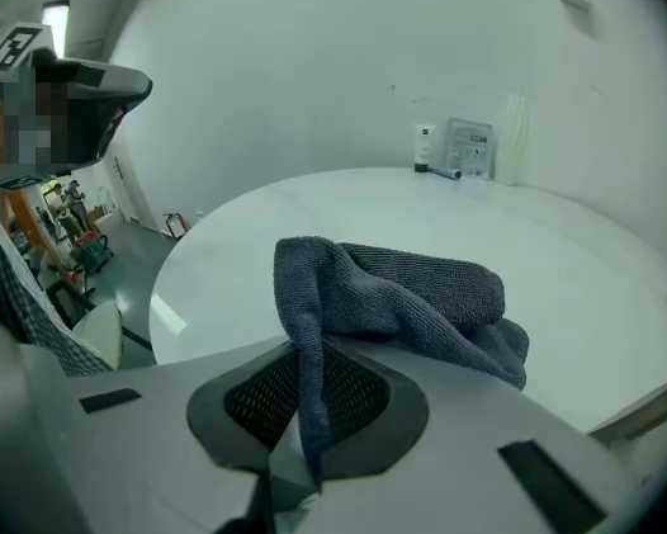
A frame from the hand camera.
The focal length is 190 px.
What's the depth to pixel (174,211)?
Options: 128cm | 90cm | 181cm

128cm

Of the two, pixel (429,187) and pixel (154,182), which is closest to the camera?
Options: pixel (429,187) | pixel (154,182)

pixel (429,187)

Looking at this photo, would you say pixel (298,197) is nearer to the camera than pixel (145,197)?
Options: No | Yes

Yes

